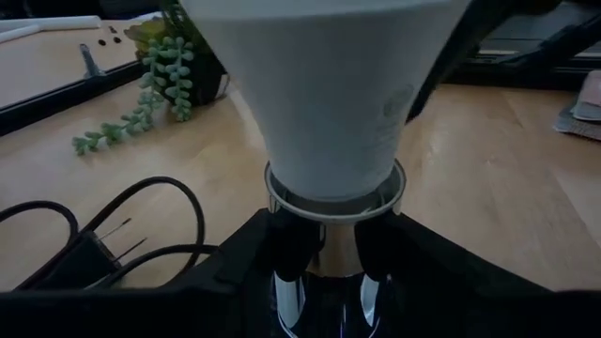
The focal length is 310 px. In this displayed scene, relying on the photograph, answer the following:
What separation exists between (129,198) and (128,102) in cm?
19.4

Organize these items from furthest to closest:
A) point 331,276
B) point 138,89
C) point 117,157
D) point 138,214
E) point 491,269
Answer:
point 138,89 > point 117,157 > point 138,214 > point 331,276 > point 491,269

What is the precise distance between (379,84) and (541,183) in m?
0.207

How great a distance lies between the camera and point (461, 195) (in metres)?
0.196

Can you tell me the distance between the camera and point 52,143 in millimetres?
287

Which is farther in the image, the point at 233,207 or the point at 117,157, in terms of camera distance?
the point at 117,157

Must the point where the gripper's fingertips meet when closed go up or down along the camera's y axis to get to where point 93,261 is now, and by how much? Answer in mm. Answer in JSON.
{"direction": "down", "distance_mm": 31}

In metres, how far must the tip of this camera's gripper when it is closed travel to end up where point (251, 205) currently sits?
0.106

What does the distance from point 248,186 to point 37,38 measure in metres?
0.767

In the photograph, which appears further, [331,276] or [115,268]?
[115,268]

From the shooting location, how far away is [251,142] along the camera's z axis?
273mm

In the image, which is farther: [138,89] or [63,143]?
[138,89]

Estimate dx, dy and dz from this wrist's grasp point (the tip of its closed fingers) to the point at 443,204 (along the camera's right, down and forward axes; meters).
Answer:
(0.078, 0.002, 0.080)

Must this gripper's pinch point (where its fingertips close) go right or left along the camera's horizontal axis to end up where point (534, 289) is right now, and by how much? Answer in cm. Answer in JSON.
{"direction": "right", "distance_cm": 3.3}

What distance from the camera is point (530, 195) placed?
7.55 inches

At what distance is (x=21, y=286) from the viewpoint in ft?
0.517

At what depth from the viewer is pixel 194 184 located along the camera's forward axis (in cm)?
22.6

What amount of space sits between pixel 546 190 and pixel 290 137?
0.676 ft

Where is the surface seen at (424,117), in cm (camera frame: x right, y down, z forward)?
(11.5, -5.0, 28.5)

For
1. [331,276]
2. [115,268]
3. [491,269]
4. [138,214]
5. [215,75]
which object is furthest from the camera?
[215,75]

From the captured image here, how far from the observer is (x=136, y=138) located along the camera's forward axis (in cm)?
28.6

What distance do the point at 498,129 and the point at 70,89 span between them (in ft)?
1.522

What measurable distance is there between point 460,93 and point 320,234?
0.309 meters

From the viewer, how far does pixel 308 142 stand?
68mm

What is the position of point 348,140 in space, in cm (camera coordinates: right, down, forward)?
(1.0, -0.7, 6.6)

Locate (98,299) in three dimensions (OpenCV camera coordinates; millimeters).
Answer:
(-24, 15, 35)

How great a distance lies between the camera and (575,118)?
0.244m
